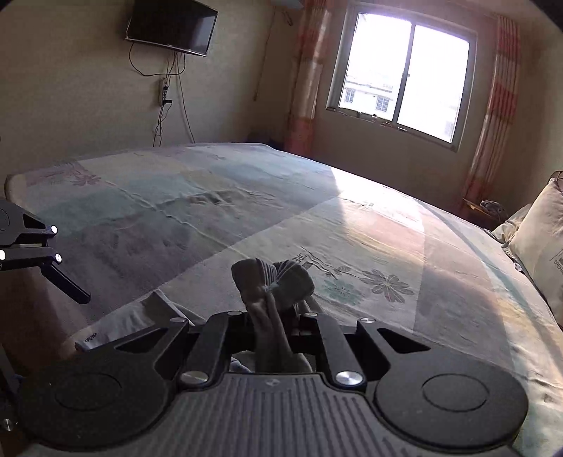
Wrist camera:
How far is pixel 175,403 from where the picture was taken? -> approx. 4.7 cm
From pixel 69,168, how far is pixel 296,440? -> approx. 102.7 cm
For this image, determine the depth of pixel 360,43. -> approx. 208.2 cm
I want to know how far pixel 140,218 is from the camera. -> approx. 49.7 cm
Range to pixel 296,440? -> approx. 4.0 cm
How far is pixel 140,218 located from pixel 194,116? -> approx. 175.8 cm
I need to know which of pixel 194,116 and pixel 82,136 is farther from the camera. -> pixel 194,116
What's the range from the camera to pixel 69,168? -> approx. 70.0 cm
